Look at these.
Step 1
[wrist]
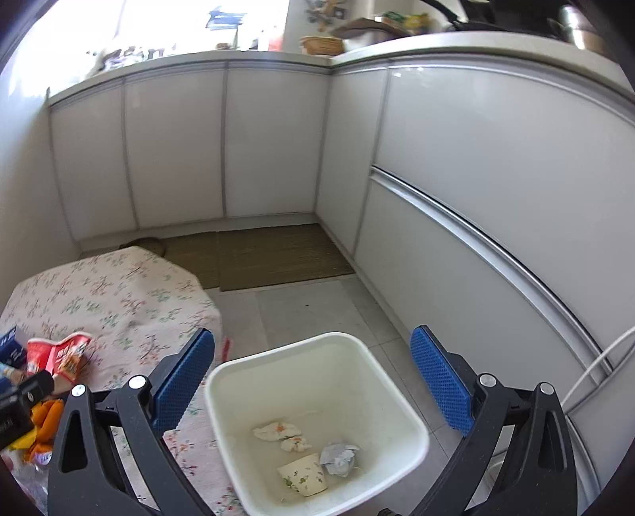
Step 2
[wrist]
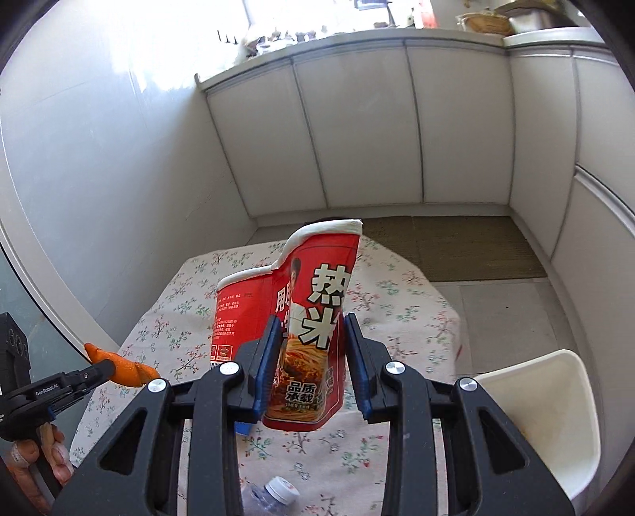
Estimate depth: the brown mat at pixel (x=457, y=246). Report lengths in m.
0.748 metres
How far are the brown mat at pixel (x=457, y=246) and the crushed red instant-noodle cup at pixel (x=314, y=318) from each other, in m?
0.831 metres
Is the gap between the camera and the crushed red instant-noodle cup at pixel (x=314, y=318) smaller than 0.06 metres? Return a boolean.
False
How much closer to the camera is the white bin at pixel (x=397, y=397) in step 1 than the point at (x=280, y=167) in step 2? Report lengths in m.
0.706 metres
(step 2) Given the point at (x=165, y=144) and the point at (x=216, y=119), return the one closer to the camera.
The point at (x=165, y=144)
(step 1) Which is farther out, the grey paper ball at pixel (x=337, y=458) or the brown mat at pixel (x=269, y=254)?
The brown mat
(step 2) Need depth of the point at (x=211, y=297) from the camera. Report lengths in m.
0.427 metres
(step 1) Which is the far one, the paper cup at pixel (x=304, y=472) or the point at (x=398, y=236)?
The point at (x=398, y=236)
